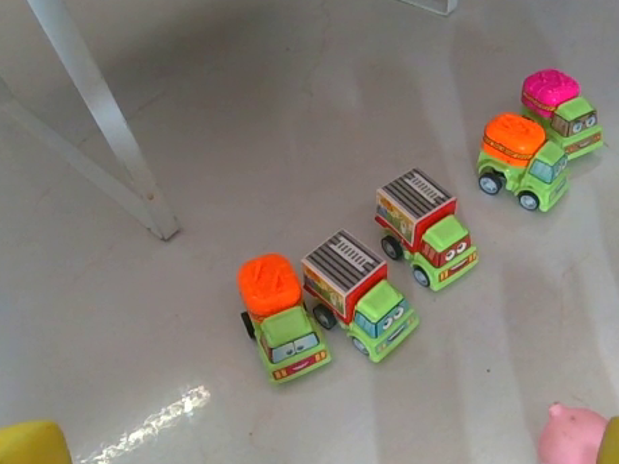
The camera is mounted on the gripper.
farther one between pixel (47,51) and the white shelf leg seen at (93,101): Pixel (47,51)
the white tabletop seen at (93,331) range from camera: 26.7 cm
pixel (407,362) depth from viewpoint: 23.7 cm
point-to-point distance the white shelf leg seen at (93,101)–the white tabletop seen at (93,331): 11.3 cm
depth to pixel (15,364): 25.9 cm
